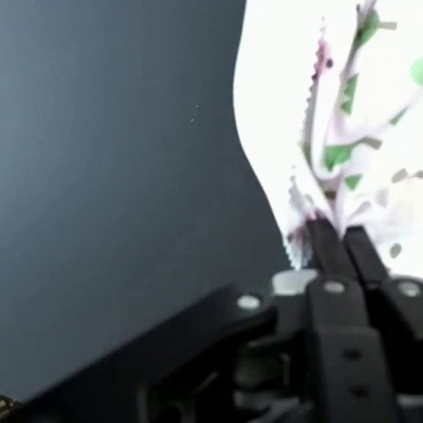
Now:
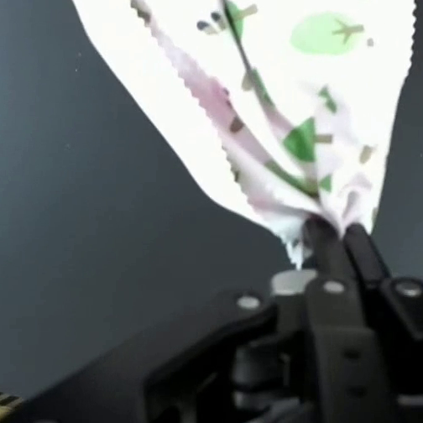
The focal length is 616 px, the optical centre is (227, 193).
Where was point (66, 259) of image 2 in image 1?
[162, 299]
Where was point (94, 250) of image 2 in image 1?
[190, 292]
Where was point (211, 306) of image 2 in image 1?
on the gripper
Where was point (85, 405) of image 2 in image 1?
on the gripper
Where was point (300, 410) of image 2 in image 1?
on the gripper
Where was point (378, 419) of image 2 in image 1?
on the gripper
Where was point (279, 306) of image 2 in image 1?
on the gripper
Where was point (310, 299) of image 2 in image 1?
on the gripper
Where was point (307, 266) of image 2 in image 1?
on the gripper
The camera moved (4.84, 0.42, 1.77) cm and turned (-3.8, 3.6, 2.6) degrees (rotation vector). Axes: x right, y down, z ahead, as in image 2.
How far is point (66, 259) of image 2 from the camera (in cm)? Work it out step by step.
Match in image 1: (162, 299)
Lens distortion: small
Without the rotation = (162, 299) rotated by (3.8, -3.6, -2.6) degrees = (127, 262)
Parallax in x = 127 - 66 = 61 px
Pixels from centre = 127 - 227 = -100 px
Depth = (focal length · move right - pixels from centre · move ahead) / parallax = (616 · 4.84 - (-100) · 1.77) / 61 = (2981.44 - (-177)) / 61 = 3158.44 / 61 = 51.8 cm
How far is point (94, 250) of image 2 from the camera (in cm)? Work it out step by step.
Match in image 1: (190, 292)
Lens distortion: small
Without the rotation = (190, 292) rotated by (3.8, -3.6, -2.6) degrees = (155, 253)
Parallax in x = 155 - 94 = 61 px
Pixels from centre = 155 - 227 = -72 px
Depth = (focal length · move right - pixels from centre · move ahead) / parallax = (616 · 4.84 - (-72) · 1.77) / 61 = (2981.44 - (-127.44)) / 61 = 3108.88 / 61 = 51.0 cm
